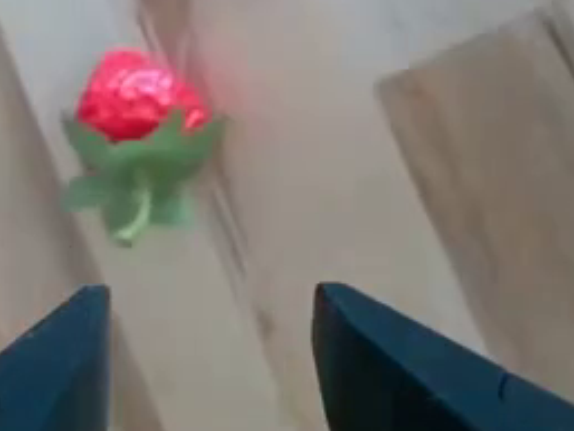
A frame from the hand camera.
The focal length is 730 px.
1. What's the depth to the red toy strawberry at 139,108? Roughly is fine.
~16 cm
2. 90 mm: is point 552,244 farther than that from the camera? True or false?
true
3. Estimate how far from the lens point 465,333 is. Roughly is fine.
~16 cm
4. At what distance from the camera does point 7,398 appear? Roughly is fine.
~7 cm
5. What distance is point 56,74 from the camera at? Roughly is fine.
~19 cm
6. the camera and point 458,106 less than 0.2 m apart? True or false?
true
